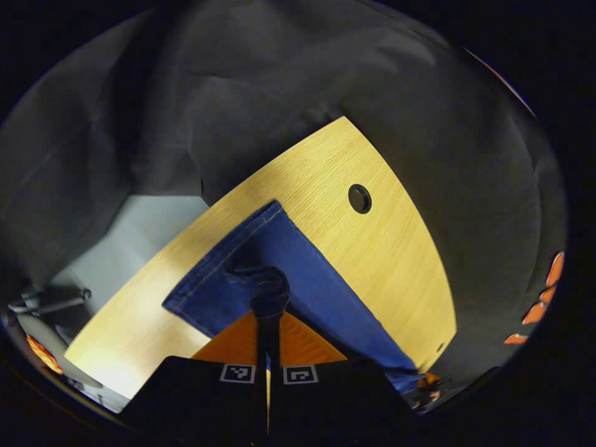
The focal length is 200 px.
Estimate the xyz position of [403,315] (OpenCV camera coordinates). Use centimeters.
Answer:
(28.6, 26.4, 41.3)

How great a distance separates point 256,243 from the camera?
0.265 meters

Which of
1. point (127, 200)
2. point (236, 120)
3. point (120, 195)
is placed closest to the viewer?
point (236, 120)

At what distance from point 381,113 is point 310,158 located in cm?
18.7

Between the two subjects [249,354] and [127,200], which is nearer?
[249,354]

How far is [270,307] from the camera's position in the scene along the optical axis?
13.7 centimetres

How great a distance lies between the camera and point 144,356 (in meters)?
0.157

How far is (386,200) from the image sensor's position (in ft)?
1.402

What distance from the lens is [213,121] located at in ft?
1.621

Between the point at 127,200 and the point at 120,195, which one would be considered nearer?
the point at 120,195

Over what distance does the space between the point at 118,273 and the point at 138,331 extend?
3.201 feet

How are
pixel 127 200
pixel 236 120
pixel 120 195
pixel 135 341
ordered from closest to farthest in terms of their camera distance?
pixel 135 341, pixel 236 120, pixel 120 195, pixel 127 200

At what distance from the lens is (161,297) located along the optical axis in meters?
0.195

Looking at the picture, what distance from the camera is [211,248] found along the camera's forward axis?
0.779 feet

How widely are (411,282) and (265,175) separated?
0.455 metres

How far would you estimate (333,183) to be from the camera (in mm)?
358

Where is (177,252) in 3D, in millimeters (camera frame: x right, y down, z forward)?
(-151, 42, 217)

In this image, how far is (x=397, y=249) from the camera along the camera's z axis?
42.1 cm

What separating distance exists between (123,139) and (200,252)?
0.550 m

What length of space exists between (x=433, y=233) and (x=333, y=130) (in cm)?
40.6

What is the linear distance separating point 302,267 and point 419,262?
0.381 m

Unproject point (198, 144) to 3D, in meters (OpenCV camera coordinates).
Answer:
(-0.346, -0.329, 0.596)

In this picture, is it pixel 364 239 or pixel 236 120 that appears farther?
pixel 236 120
